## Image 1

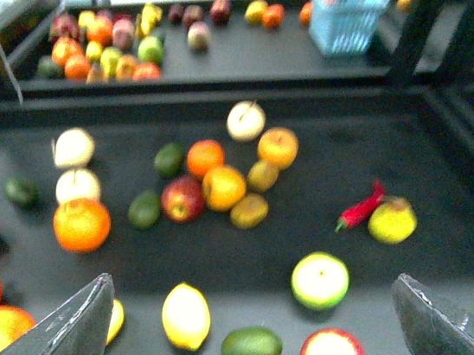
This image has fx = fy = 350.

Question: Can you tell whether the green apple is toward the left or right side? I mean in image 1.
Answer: Right

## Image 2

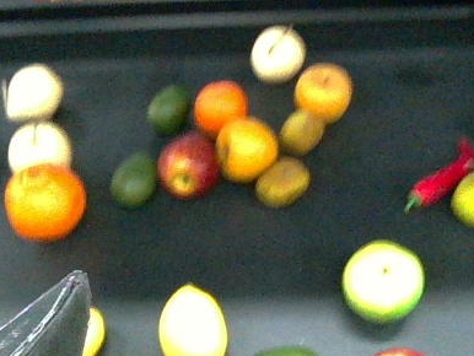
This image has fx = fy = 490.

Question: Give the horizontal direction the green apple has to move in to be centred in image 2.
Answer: Left

